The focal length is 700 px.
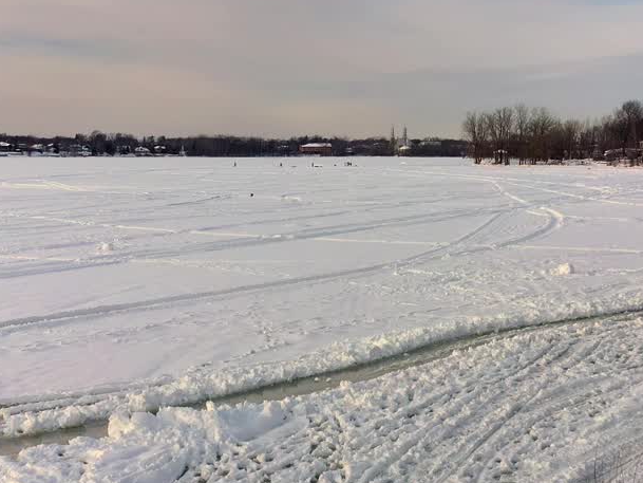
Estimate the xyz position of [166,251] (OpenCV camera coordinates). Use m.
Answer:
(-3.58, 0.24, 16.84)

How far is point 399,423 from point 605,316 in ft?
17.2

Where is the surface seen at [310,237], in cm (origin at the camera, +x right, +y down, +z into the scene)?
(-24, -10, 1903)

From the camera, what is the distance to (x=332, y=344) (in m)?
9.24

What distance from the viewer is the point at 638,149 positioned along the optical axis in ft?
252

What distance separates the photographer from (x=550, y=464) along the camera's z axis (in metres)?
5.41

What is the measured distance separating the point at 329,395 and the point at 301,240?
11.3 metres

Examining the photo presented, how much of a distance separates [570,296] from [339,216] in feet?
43.2

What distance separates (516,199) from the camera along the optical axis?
30.1m

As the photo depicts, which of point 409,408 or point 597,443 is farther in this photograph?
point 409,408

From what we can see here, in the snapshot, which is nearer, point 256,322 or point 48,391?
point 48,391

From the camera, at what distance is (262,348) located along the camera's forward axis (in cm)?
913

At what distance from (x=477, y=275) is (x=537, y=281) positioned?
1.23 m

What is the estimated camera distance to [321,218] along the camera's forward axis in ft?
77.1

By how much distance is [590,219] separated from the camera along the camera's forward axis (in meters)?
22.5

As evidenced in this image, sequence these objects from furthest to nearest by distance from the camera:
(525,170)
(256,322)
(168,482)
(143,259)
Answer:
1. (525,170)
2. (143,259)
3. (256,322)
4. (168,482)

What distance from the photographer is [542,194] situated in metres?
32.3

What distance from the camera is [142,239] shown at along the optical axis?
1858 centimetres

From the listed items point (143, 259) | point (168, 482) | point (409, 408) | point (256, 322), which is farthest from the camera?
point (143, 259)

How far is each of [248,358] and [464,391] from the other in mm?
2841

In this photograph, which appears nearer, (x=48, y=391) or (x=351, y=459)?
(x=351, y=459)

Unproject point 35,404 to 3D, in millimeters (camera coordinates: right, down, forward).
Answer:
(-2904, 1673, 7419)

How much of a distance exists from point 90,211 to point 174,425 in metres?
19.8
